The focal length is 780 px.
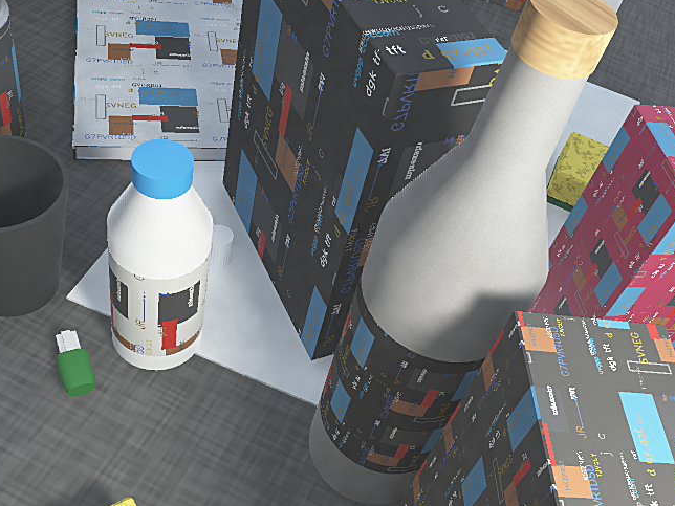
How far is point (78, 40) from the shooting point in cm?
65.0

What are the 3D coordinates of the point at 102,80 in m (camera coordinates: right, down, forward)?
(-0.187, -0.137, 0.623)

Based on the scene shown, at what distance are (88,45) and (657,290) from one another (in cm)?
48.1

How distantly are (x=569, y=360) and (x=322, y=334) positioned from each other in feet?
0.75

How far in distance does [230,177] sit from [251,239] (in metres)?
0.05

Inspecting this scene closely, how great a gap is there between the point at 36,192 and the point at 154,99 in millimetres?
167

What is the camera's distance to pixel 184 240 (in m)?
0.40

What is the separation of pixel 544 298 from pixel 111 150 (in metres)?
0.33

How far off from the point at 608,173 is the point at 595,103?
0.34m

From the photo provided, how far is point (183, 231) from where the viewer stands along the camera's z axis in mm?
401

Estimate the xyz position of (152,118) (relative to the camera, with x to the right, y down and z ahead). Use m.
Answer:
(-0.143, -0.103, 0.604)

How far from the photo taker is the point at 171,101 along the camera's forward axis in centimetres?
62.2

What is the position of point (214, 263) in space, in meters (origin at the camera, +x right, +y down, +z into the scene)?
(-0.084, 0.007, 0.535)

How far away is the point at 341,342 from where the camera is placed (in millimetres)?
392

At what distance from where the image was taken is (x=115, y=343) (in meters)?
0.48

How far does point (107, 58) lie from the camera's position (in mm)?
642

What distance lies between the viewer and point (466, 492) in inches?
12.30

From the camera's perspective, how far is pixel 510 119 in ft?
0.88
